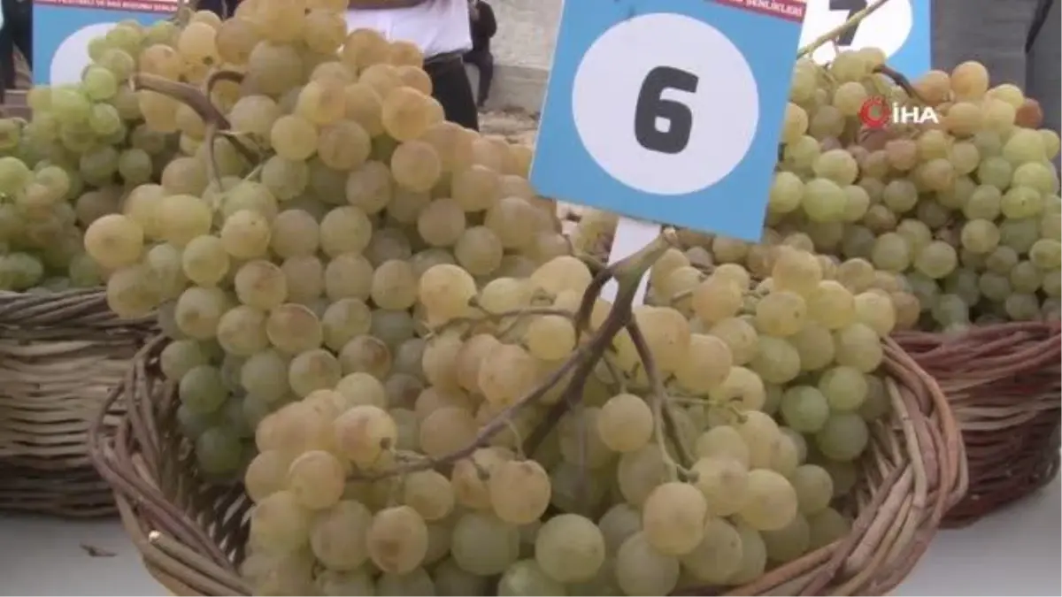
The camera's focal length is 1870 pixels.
### So which is further, the green grape seen at (484, 544) or pixel (327, 216)?
pixel (327, 216)

### Could you tell me how far apart the green grape seen at (484, 544) and the grape stem seen at (573, 365) really are, in cm?
6.2

### From the number 6 seen at (664, 110), how far is pixel (457, 451), in cm?
16.2

### In this picture, how far from the camera is the number 6, in cm?
66.9

### What's the depth to pixel (43, 352), in cm?
77.8

### dist pixel (958, 350) to pixel (327, 216), in cm?
27.2

